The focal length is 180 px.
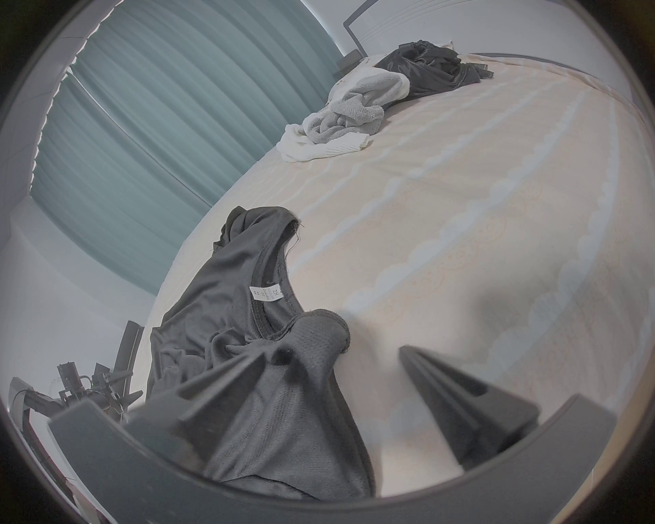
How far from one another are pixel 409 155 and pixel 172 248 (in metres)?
2.256

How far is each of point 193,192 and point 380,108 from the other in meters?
1.707

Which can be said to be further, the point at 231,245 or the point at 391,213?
the point at 231,245

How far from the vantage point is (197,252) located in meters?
0.565

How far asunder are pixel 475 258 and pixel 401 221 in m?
0.063

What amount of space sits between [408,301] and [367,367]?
0.047 metres

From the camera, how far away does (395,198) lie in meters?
0.152

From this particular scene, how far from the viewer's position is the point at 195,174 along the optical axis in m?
1.198

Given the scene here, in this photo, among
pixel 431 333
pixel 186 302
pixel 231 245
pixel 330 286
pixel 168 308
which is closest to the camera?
pixel 431 333

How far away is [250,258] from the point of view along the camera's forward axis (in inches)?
9.33

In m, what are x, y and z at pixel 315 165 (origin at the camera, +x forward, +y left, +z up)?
(0.313, 0.023, 0.182)

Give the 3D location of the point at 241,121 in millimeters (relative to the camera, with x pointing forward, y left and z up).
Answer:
(1074, 671, 1091)

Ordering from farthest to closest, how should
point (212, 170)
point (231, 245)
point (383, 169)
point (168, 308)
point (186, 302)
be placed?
point (212, 170) > point (168, 308) > point (186, 302) > point (231, 245) > point (383, 169)

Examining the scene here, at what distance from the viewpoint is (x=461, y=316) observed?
0.257ft

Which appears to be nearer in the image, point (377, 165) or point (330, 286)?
point (330, 286)

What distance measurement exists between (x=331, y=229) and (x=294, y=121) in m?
1.536

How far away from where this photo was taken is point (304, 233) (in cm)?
20.6

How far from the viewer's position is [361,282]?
0.128 metres

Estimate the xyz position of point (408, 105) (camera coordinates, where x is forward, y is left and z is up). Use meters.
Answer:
(0.271, -0.167, 0.322)

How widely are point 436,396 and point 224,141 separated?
5.619 ft

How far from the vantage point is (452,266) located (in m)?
0.095

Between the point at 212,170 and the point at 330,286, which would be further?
the point at 212,170

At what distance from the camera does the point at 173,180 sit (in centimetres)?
115.3
